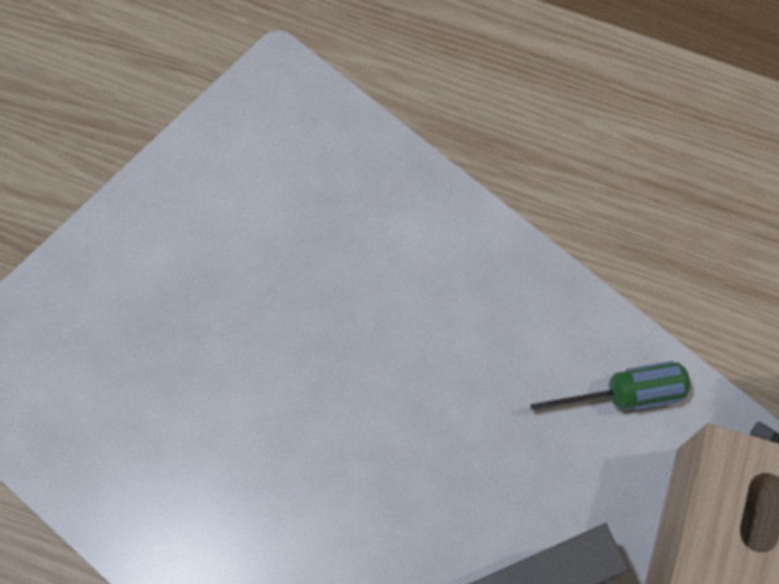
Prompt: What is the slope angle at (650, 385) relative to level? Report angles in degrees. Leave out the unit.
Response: 7

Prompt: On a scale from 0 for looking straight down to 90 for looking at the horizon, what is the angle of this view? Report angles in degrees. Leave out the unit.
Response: 20

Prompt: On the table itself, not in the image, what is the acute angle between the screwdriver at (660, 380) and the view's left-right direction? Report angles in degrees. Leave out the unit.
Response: 10

